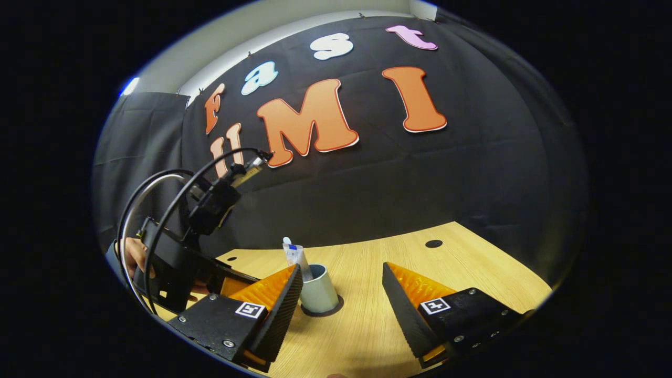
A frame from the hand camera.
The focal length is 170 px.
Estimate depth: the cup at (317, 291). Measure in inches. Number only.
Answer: 9.1
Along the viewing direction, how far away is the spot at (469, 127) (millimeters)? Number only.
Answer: 383
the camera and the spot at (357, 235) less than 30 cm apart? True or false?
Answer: False
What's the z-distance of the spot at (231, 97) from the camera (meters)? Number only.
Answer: 0.591
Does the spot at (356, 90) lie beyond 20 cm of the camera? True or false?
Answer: True
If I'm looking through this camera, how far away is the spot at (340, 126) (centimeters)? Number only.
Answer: 50.3
